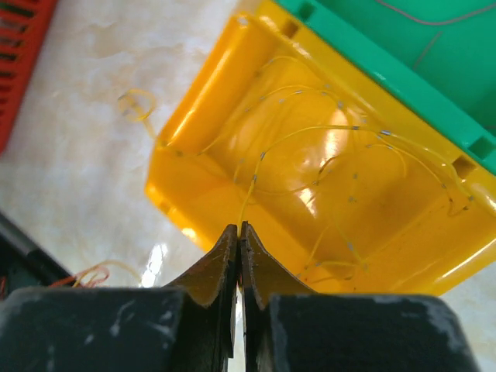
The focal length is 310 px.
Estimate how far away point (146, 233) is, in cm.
28.5
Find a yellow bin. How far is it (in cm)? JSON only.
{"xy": [281, 139], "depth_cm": 21.8}
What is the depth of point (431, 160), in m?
0.12
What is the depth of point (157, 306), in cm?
3.3
